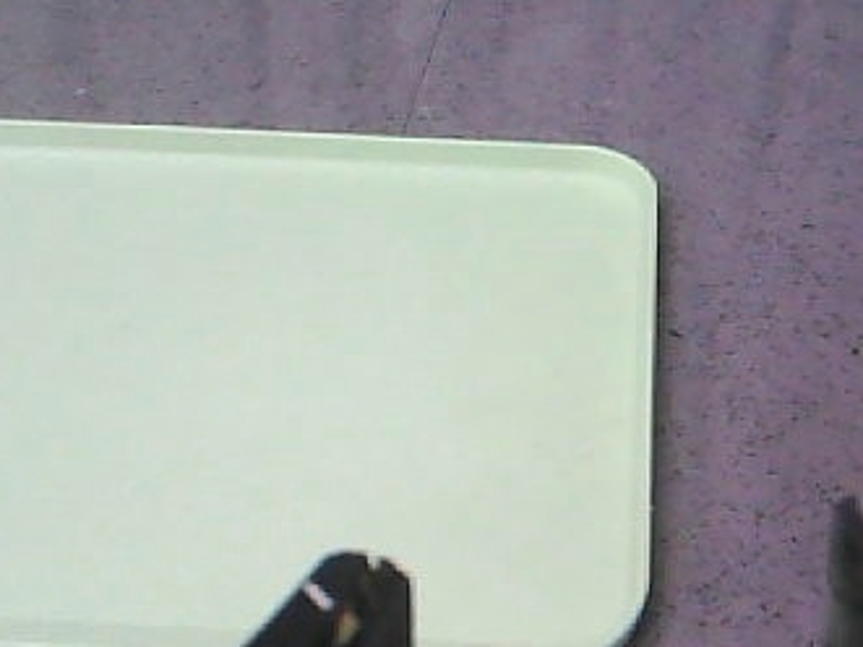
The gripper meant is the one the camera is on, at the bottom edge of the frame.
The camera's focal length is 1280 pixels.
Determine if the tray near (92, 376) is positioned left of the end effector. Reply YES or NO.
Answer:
YES
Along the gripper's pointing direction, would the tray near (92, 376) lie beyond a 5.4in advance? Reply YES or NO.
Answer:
YES
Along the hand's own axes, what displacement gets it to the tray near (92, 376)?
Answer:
6.7in to the left, 4.3in down, 11.6in forward
